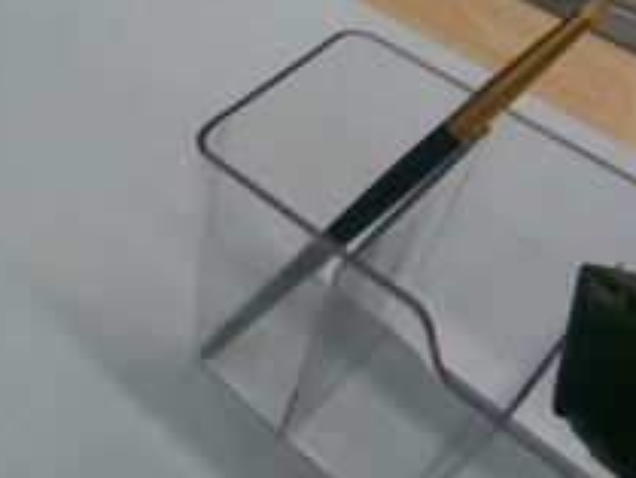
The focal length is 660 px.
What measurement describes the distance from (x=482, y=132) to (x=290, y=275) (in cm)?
5.8

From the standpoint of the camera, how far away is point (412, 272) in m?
0.213

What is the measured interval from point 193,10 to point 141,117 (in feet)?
0.275

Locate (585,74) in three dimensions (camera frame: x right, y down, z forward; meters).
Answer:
(0.139, -0.087, 0.389)

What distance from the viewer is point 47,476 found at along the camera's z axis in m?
0.189

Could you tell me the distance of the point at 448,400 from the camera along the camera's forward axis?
0.463 feet

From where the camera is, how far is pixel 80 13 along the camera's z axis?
32.6cm

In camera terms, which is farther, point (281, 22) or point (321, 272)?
point (281, 22)

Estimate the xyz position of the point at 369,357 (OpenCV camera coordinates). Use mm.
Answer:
(11, 26, 152)

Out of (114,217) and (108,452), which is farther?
(114,217)

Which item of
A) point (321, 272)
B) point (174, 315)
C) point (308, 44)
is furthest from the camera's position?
point (308, 44)

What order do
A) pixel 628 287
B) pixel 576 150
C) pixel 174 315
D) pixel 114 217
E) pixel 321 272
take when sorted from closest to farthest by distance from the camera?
pixel 628 287 → pixel 321 272 → pixel 576 150 → pixel 174 315 → pixel 114 217

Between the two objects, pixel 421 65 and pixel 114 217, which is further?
pixel 114 217

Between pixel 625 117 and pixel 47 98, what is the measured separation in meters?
0.287

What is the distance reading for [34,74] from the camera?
294 mm

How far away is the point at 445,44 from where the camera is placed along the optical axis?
0.390 metres

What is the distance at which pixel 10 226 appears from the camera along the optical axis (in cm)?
24.1

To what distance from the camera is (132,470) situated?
0.643 feet

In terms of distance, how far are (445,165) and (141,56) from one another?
20.3 cm

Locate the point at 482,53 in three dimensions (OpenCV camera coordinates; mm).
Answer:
(87, -101, 389)

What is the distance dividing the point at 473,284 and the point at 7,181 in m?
0.181

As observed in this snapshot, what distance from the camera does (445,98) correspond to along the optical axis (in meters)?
0.172

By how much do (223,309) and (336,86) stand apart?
0.225 feet
